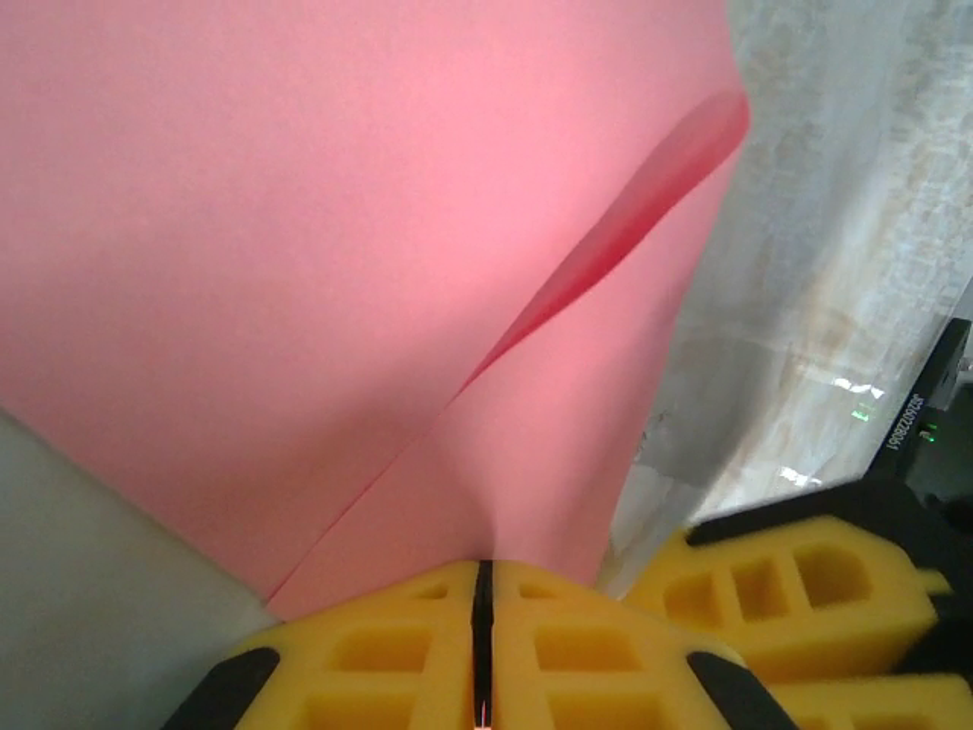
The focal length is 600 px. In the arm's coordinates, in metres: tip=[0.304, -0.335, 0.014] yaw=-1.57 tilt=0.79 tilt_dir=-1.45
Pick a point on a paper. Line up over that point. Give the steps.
Paper: pixel (304, 227)
Spot straight below the gripper: (475, 584)
Offset right in the picture ≈ -0.024 m
Offset up in the picture ≈ 0.058 m
Picture right, in the arm's axes = (cos(yaw), sin(yaw)) = (cos(-1.57), sin(-1.57)) = (0.001, -1.000)
Picture up, in the arm's axes = (-sin(yaw), cos(yaw)) = (1.000, 0.001)
Move = offset right × picture right + offset up × picture up = -0.024 × (0.001, -1.000) + 0.058 × (1.000, 0.001) = (0.058, 0.024) m
Goal = tip + move = (0.304, -0.335) + (0.058, 0.024) = (0.362, -0.311) m
Distance to move = √(0.058² + 0.024²) = 0.063 m
Lined up to begin with (within 0.02 m)? 0.063 ≥ 0.02, so no
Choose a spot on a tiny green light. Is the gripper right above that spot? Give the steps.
Tiny green light: pixel (931, 438)
Spot straight below the gripper: (475, 584)
Offset right in the picture ≈ 0.347 m
Offset up in the picture ≈ -0.093 m (measured parallel to the ground, though from here the point appears above the landing spot)
Picture right, in the arm's axes = (cos(yaw), sin(yaw)) = (cos(-1.57), sin(-1.57)) = (0.001, -1.000)
Picture up, in the arm's axes = (-sin(yaw), cos(yaw)) = (1.000, 0.001)
Move = offset right × picture right + offset up × picture up = 0.347 × (0.001, -1.000) + (-0.093) × (1.000, 0.001) = (-0.093, -0.347) m
Goal = tip + move = (0.304, -0.335) + (-0.093, -0.347) = (0.211, -0.682) m
Distance to move = √((-0.093)² + (-0.347)²) = 0.359 m
Lined up (within 0.02 m)? 0.359 ≥ 0.02, so no
